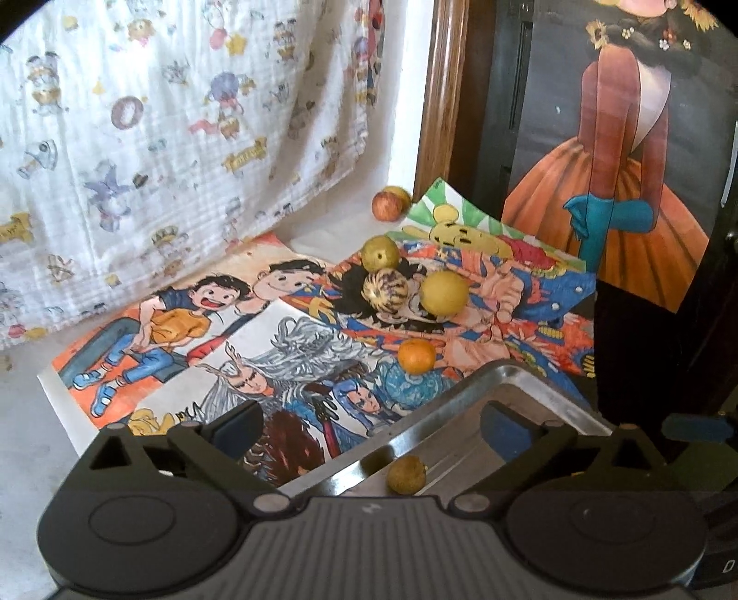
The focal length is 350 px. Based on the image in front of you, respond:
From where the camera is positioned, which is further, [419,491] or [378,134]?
[378,134]

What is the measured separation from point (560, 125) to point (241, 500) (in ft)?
3.080

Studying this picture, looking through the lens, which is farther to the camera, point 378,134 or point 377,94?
point 378,134

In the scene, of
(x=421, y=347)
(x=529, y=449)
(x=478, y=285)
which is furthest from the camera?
(x=478, y=285)

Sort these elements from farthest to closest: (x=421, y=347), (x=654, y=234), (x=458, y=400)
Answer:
1. (x=654, y=234)
2. (x=421, y=347)
3. (x=458, y=400)

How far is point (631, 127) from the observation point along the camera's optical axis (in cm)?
55.2

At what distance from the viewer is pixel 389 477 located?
8.51 inches

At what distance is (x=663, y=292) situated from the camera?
0.687 m

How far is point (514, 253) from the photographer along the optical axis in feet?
2.011

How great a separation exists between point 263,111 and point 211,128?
0.256ft

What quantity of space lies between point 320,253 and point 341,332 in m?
0.214

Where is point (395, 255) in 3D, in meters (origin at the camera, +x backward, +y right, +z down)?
(-0.463, 0.032, -0.089)

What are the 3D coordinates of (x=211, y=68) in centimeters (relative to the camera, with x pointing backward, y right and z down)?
(-27.2, -18.0, -28.1)

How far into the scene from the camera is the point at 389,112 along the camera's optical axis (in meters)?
0.647

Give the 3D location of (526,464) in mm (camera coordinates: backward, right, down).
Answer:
(-71, 37, 34)

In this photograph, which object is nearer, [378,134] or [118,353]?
[118,353]

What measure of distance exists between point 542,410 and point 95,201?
18.99 inches

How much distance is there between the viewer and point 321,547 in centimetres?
4.6

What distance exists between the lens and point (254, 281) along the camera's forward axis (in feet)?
1.455

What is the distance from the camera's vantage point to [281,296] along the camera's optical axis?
1.370 ft

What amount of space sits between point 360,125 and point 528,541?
2.102ft

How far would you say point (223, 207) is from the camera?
38.4 cm

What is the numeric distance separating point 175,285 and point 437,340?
33.8 cm
